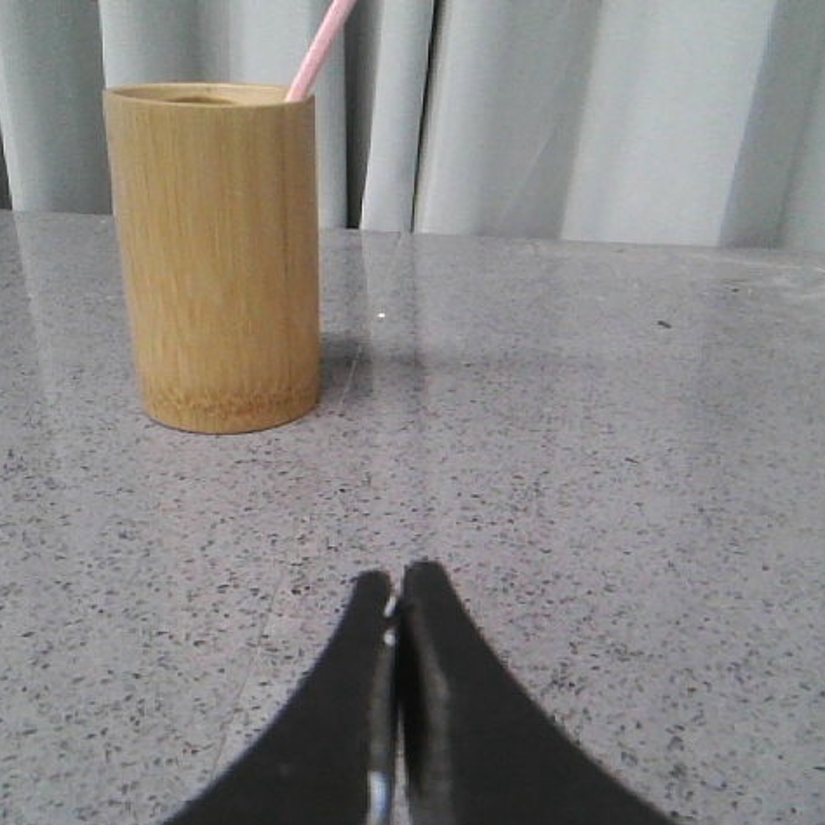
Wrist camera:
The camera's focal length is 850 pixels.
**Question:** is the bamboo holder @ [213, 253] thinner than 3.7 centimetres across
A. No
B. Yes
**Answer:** A. No

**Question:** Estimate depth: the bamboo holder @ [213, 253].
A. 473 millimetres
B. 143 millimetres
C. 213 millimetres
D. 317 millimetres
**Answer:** D. 317 millimetres

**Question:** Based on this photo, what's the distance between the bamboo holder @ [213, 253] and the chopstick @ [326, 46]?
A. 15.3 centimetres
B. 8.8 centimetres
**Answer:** B. 8.8 centimetres

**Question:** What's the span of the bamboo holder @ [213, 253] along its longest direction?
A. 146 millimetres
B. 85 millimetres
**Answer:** A. 146 millimetres

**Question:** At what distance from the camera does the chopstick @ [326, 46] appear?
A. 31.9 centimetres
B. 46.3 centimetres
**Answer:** A. 31.9 centimetres

